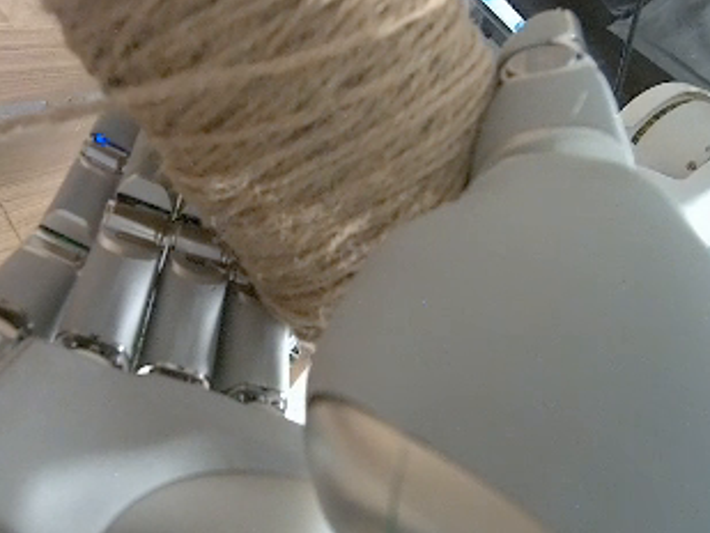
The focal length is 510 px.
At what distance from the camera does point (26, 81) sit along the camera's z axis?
342 mm

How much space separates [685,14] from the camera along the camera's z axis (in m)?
1.311

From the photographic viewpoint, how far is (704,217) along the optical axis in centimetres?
36.0

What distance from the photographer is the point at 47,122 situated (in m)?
0.366

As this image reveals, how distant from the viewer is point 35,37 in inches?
12.56

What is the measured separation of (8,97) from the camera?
0.337m
